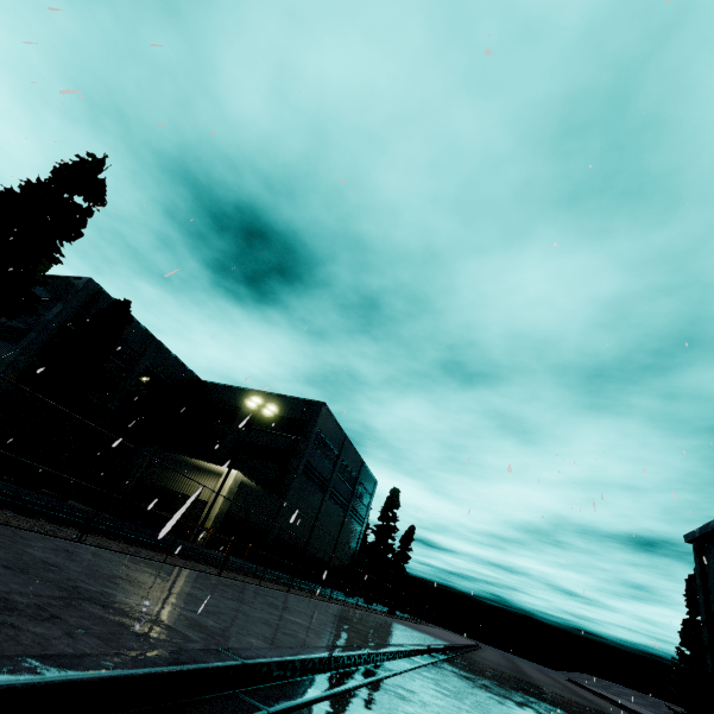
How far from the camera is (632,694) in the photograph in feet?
176

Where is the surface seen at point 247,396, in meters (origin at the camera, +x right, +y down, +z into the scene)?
(-11.79, 4.44, 41.30)

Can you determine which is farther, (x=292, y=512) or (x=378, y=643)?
(x=292, y=512)

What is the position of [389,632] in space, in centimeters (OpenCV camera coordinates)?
(119, 1018, 1383)

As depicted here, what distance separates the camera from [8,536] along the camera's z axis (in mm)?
5515

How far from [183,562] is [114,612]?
8.74m

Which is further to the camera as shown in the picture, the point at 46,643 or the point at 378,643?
the point at 378,643

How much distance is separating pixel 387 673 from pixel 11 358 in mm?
33389

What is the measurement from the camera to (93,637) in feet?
9.40

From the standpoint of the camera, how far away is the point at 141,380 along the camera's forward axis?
37421mm

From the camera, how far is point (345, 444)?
43967 mm

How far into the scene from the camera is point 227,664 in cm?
334

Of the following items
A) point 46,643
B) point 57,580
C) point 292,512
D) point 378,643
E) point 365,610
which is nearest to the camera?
point 46,643

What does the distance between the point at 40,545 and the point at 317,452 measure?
109ft

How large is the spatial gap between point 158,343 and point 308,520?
23.2 metres

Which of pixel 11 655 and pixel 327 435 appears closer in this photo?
pixel 11 655

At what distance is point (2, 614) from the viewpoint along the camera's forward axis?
267 cm

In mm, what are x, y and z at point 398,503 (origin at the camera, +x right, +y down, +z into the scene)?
(8074, 28547, 72977)

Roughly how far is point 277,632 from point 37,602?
12.1 feet

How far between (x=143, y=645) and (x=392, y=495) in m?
74.5

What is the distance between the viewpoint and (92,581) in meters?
4.64

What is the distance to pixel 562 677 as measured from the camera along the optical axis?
5060 cm

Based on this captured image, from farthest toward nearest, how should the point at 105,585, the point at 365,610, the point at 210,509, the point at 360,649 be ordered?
the point at 365,610
the point at 210,509
the point at 360,649
the point at 105,585
